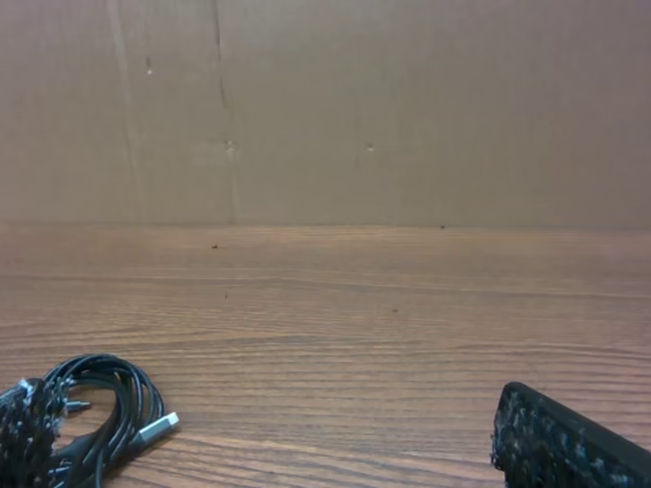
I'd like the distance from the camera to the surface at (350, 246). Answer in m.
0.578 metres.
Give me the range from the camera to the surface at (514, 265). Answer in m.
About 0.530 metres.
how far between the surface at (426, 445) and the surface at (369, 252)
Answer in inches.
Just about 11.1 inches.
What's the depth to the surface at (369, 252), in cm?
Looks like 55.7 centimetres.
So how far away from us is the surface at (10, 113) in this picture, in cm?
The surface at (10, 113) sits about 59.3 centimetres away.
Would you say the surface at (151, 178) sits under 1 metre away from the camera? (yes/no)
yes
